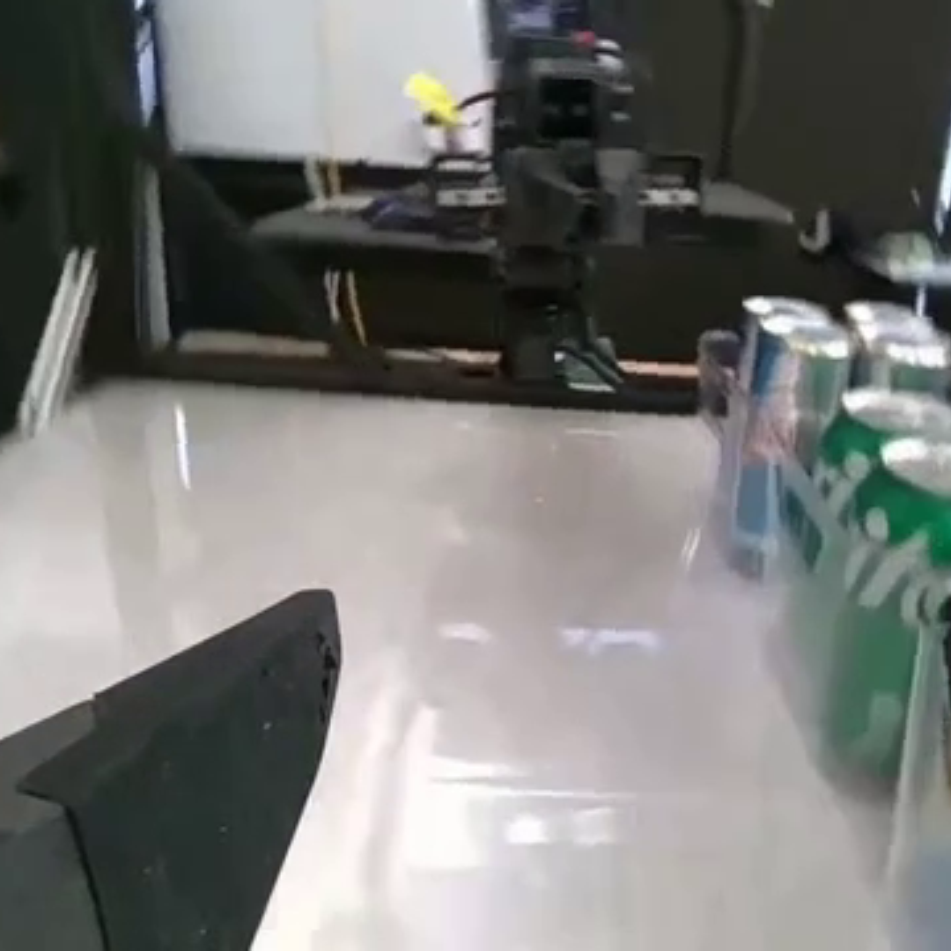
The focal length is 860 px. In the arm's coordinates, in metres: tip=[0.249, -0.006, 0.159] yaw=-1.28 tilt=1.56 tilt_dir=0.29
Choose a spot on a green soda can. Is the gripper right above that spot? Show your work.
Green soda can: pixel (883, 413)
Spot straight below the gripper: below the image
Error right in the image: about 0.134 m
Error up in the image: about 0.273 m
Image right, in the arm's axes = (cos(yaw), sin(yaw)) = (cos(-1.28), sin(-1.28)) = (0.287, -0.958)
Image up, in the arm's axes = (-sin(yaw), cos(yaw)) = (0.958, 0.287)
Move = error right * image right + error up * image up = 0.134 * (0.287, -0.958) + 0.273 * (0.958, 0.287) = (0.300, -0.050) m
Target = tip + move = (0.249, -0.006) + (0.300, -0.050) = (0.549, -0.056) m
Length of the move = sqrt(0.300^2 + (-0.050)^2) = 0.304 m
Lined up (within 0.02 m)? 0.304 >= 0.02, so no
